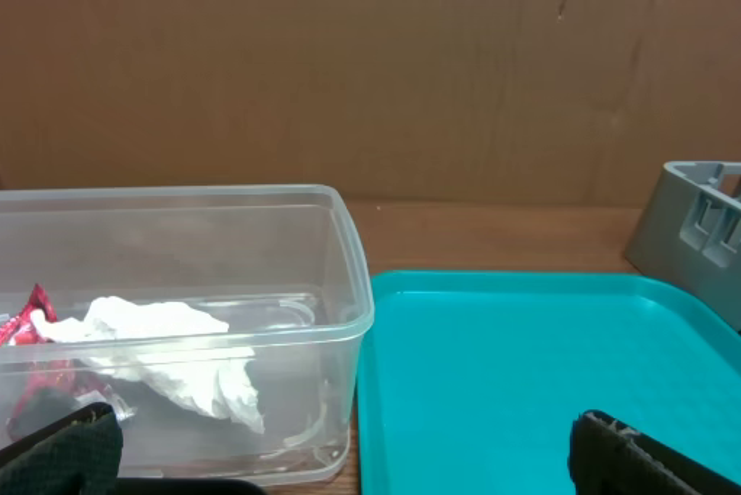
forward gap from the jaw tips along the gripper's axis to the teal tray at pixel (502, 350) (centimetres) = 23.0
the teal tray offset from gripper (L/R) (centimetres) = 12.0 right
